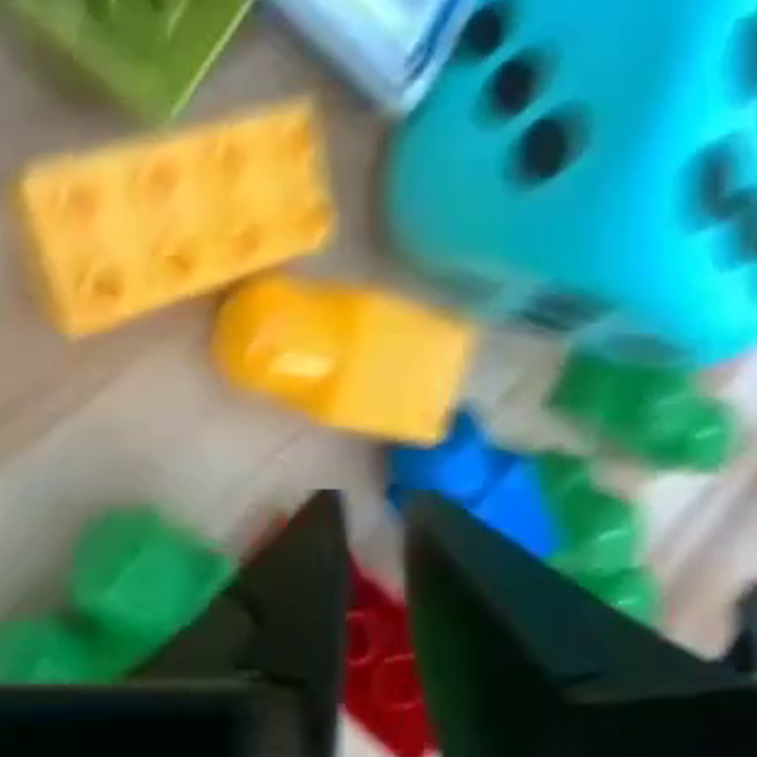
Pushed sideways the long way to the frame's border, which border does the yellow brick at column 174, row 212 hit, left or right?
Right
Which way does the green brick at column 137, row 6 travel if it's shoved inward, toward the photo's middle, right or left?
Right
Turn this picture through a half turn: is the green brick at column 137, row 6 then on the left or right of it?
Right
